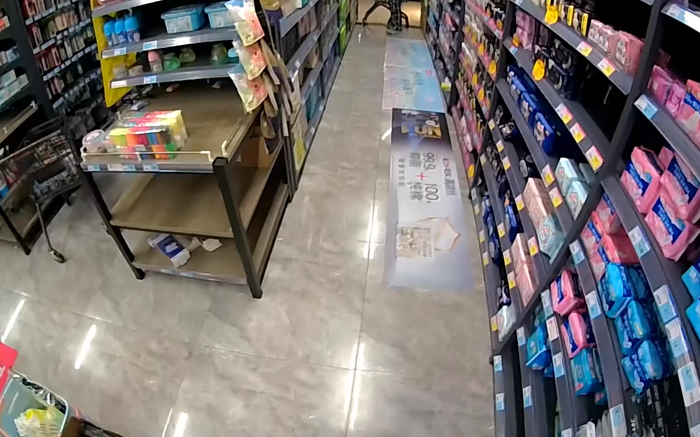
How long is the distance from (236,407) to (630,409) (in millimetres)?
1500

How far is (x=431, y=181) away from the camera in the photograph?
8.413ft

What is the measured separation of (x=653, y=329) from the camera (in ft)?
2.120

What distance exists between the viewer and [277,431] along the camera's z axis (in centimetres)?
140.1

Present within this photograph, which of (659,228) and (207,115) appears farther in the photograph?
(207,115)

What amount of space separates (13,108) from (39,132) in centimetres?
33.9

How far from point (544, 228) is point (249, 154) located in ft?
4.367

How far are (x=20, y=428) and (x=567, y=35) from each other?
8.140 ft

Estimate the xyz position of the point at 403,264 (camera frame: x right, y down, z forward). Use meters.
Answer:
(0.298, 0.254, 2.053)

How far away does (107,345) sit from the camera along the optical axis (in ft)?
5.433

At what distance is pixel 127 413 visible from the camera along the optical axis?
1416mm

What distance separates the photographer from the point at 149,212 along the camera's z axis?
5.451 feet

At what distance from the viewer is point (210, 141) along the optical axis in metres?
1.373

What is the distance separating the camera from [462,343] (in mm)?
1738

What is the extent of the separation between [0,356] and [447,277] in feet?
9.180

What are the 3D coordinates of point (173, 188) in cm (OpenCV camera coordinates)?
(-85.0, -15.0, 168.1)

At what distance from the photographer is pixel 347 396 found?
1.617 meters

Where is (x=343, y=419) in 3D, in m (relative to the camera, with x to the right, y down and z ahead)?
(-0.021, 0.905, 1.527)

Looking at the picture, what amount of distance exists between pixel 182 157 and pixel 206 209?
33.9 cm
